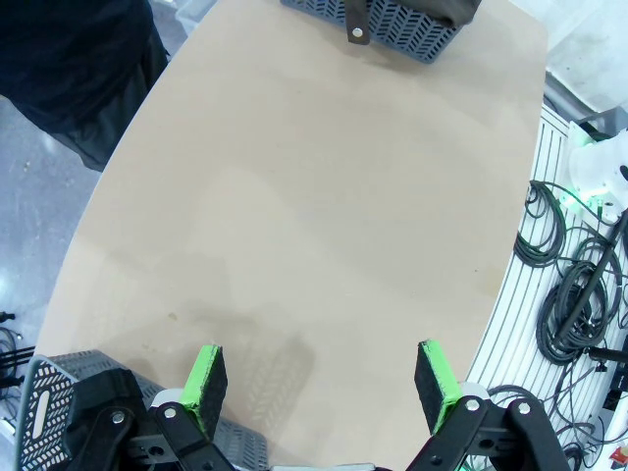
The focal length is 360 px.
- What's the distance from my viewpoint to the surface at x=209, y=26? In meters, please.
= 0.485
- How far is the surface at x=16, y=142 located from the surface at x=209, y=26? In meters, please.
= 1.535
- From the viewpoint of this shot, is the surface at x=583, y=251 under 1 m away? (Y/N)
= Y.
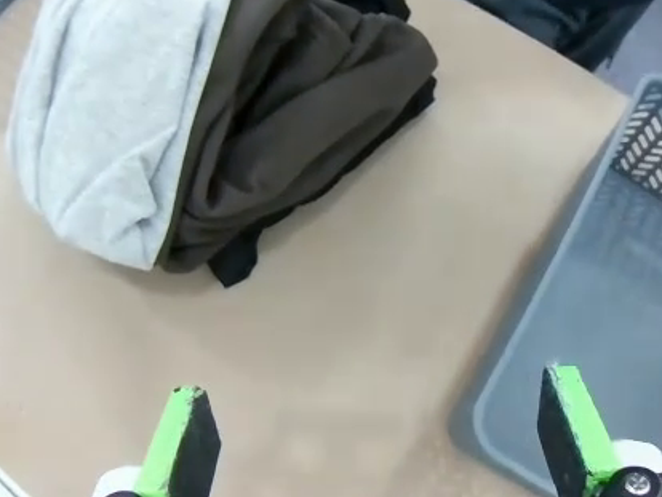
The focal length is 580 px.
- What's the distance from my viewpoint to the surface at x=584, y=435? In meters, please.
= 0.103
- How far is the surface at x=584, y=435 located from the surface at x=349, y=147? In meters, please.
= 0.305
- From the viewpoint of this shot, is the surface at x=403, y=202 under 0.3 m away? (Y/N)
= N.
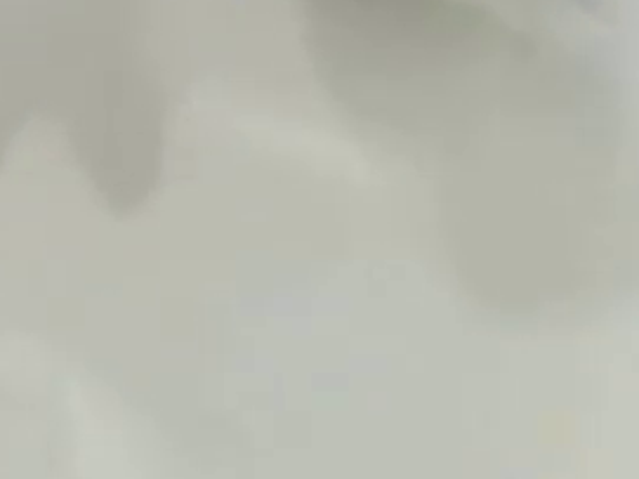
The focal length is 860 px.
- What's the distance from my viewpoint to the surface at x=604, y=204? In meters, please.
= 0.506
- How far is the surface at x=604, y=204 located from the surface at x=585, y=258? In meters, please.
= 0.038
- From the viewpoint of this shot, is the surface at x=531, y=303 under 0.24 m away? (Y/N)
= N.
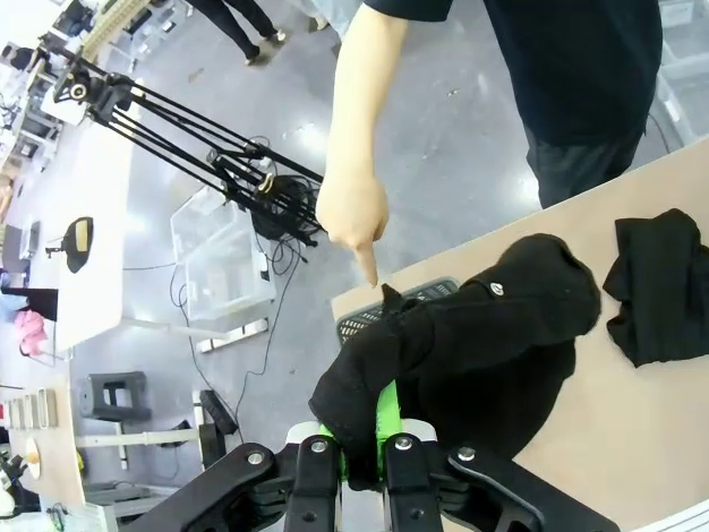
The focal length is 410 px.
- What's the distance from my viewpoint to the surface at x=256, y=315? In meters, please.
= 2.051
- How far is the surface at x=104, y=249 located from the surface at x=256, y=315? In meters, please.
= 0.879
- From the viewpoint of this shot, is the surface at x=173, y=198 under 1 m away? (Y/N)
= N.
